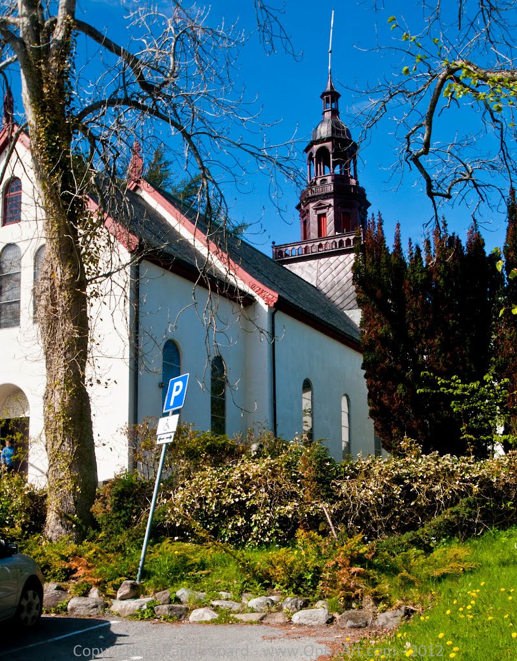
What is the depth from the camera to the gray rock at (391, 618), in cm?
713.3
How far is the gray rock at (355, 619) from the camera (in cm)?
730.9
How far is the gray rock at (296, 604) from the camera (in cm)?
787.1
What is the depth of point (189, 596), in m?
8.42
